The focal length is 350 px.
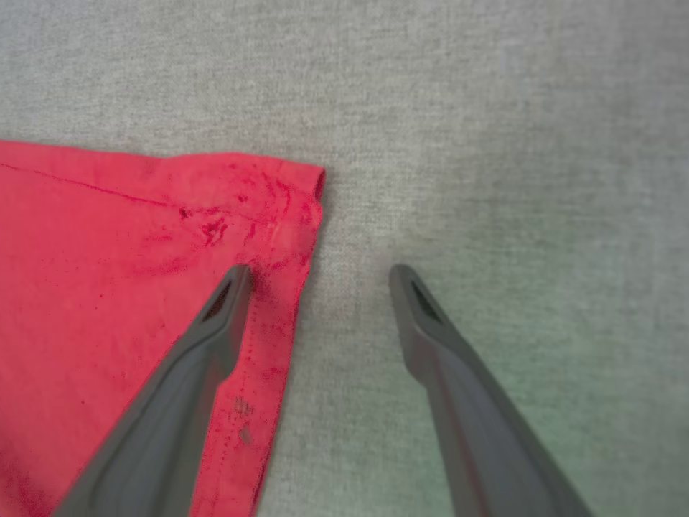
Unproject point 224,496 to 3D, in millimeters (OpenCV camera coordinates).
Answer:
(-39, 78, 111)

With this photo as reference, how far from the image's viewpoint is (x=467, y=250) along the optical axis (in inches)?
3.93

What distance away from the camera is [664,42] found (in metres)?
0.094

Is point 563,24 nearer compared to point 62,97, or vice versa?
point 563,24

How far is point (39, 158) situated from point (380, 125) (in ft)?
0.458

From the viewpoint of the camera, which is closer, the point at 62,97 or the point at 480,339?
the point at 480,339

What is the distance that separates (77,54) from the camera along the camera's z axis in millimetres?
136

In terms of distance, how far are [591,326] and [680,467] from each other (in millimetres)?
41

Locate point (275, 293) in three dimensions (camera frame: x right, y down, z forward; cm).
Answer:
(-2.2, 1.1, 11.0)

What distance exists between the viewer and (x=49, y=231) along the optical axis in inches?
5.14

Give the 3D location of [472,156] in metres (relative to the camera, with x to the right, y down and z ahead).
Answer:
(0.036, -0.029, 0.101)

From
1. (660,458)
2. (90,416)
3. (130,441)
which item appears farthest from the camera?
(90,416)

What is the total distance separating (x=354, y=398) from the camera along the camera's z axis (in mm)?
105

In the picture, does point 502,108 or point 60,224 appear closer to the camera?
point 502,108

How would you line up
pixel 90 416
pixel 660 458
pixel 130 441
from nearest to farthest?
pixel 130 441, pixel 660 458, pixel 90 416

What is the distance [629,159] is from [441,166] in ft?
0.153

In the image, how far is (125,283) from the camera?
4.82 inches

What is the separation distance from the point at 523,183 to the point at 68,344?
16.7 centimetres

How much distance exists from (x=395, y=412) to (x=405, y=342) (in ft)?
0.088

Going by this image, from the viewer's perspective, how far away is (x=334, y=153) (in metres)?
0.109

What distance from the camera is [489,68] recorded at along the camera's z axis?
0.102 metres

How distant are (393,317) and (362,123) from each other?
59 mm

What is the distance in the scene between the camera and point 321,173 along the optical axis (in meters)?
0.105
